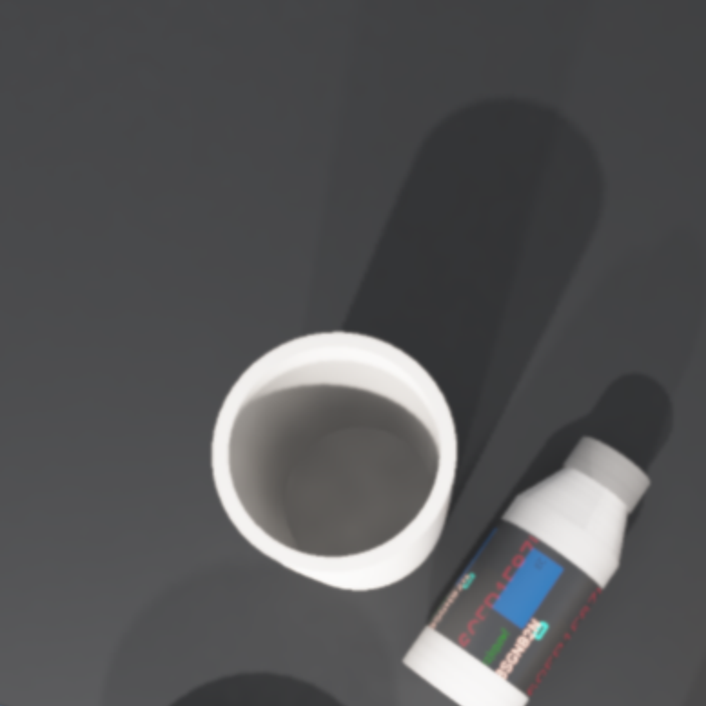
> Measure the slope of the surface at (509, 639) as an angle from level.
11 deg
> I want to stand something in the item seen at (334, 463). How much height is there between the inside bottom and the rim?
121 mm
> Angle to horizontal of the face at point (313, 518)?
0 deg
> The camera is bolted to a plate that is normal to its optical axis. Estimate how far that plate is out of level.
14 deg
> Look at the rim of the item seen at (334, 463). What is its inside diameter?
63 mm
